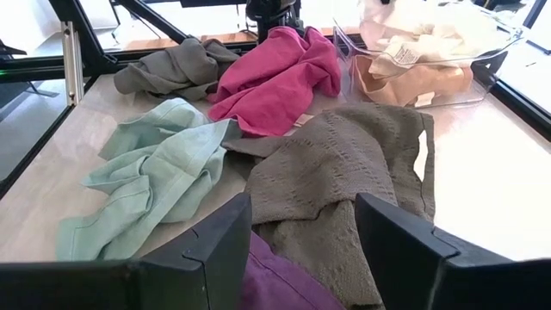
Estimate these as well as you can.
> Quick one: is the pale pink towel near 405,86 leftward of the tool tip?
No.
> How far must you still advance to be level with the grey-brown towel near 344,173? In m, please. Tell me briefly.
0.155 meters or so.
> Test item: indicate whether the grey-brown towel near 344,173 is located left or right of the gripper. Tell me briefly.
My answer: right.
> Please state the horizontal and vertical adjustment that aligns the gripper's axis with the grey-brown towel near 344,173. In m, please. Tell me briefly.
Go 0.053 meters to the right and 0.058 meters down.
